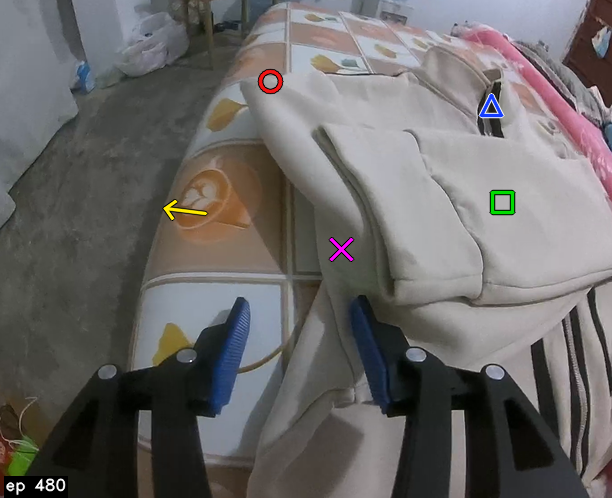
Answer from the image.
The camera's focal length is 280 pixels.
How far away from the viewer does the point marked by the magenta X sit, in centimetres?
Looks like 12.7 centimeters.
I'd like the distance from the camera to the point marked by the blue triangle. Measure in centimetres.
The camera is 22.2 centimeters from the point marked by the blue triangle.
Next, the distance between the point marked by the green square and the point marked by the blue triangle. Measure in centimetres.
Around 14.4 centimeters.
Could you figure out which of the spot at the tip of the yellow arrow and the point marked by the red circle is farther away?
The spot at the tip of the yellow arrow, I'd say.
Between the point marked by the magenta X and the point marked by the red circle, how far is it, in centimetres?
Looks like 11.1 centimeters.
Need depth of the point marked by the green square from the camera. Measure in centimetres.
About 16.7 centimeters.
